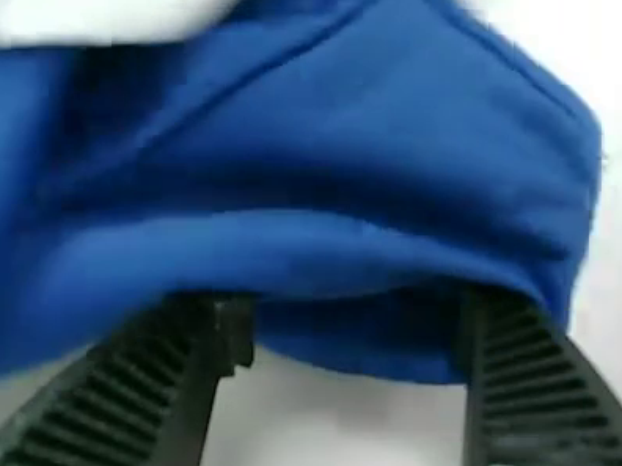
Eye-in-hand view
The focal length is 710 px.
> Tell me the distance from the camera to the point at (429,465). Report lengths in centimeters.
14 centimetres.
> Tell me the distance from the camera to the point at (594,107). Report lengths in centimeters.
15 centimetres.
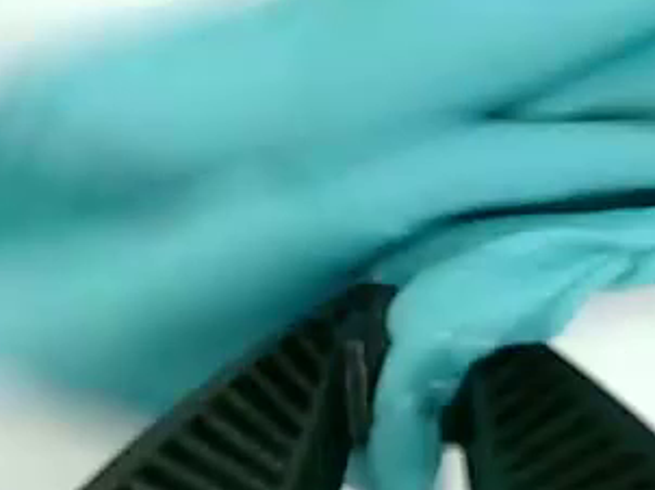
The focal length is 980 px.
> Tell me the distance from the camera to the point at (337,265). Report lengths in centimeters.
14 centimetres.
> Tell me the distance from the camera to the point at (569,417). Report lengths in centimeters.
11 centimetres.
